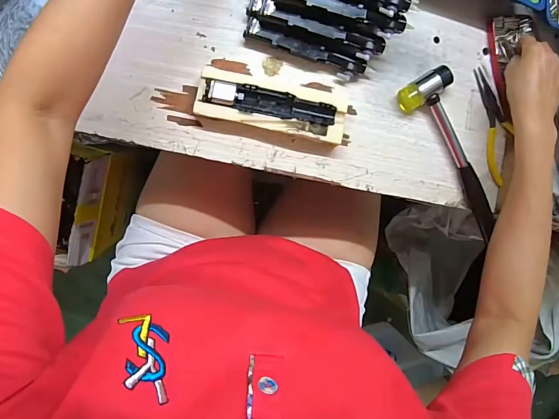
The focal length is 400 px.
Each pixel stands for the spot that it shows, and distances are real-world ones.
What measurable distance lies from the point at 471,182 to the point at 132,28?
387 millimetres

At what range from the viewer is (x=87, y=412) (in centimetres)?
15.3

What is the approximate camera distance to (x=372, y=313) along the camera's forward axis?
112.1cm

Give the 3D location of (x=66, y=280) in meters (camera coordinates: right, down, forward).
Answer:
(-0.553, 0.207, 0.943)

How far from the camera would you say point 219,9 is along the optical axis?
0.352 metres

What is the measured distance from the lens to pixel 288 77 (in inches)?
14.51

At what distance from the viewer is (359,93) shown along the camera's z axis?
0.379 meters

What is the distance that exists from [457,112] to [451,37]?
8.3 cm

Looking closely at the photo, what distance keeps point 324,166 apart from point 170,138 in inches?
5.93

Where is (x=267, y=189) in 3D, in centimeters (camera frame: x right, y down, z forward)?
(-1.8, -2.9, 60.0)

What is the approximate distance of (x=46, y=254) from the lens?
0.595 feet

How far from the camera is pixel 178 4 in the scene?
0.349 meters

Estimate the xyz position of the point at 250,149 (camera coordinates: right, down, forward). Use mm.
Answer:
(-28, -57, 376)

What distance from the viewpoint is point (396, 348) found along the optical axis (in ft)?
3.591

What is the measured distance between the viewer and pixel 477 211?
1.313ft
